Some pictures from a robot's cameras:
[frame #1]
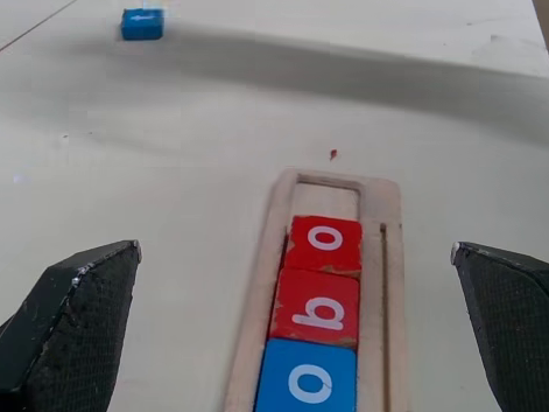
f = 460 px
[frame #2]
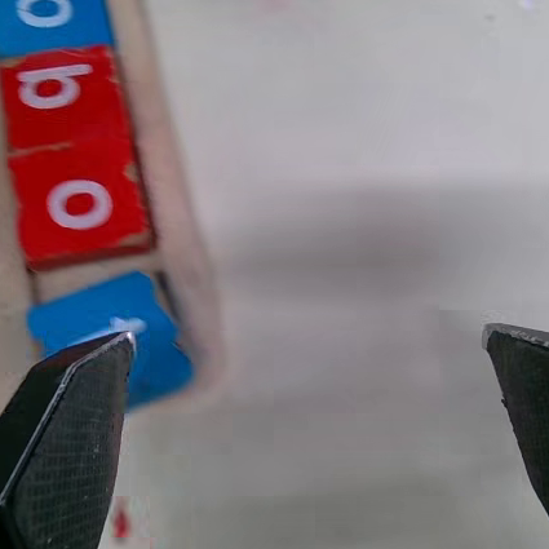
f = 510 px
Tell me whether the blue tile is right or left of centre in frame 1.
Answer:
left
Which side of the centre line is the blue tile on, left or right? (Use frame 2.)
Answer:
left
